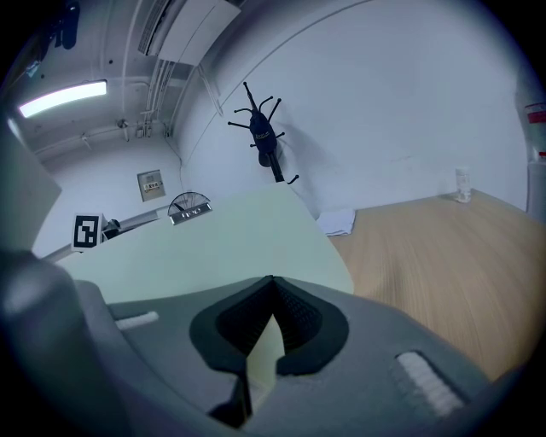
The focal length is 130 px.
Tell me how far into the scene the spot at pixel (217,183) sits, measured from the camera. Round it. approximately 153 cm
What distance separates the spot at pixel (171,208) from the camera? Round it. approximately 155 cm
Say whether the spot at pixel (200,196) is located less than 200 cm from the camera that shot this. yep
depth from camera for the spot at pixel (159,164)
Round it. approximately 190 cm
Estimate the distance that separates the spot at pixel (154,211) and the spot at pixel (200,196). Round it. approximately 118 cm
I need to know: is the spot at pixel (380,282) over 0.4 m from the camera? nope
